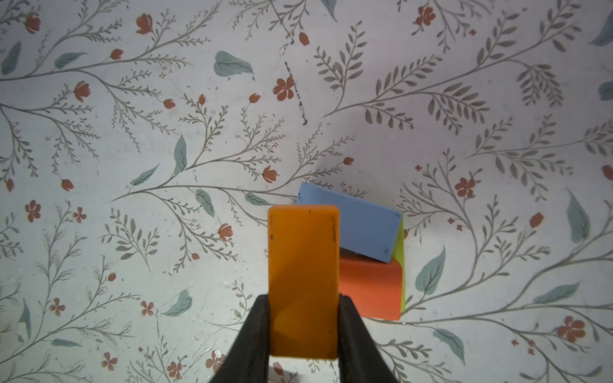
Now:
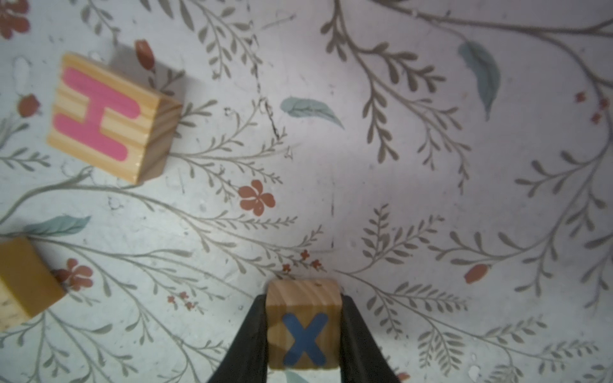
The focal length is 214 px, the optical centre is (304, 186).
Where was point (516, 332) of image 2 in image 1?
out of view
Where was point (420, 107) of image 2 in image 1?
[423, 365]
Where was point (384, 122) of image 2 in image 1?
[406, 377]
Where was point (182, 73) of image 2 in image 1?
[296, 373]
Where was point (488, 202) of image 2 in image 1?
out of view
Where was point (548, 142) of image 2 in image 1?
[508, 369]
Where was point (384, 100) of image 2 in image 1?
[402, 365]
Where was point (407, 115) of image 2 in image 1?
[417, 370]
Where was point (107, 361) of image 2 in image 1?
out of view
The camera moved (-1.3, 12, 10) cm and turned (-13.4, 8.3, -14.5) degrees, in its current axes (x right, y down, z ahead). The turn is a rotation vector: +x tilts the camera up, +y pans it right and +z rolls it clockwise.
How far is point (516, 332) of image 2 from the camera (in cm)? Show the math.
Match in image 1: out of view, so can't triangulate
Depth by eye ≈ 10.3 cm
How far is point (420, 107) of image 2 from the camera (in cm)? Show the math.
Match in image 1: (423, 365)
Lens distortion: small, but non-square pixels can throw off triangulation
Depth by eye ≈ 8.2 cm
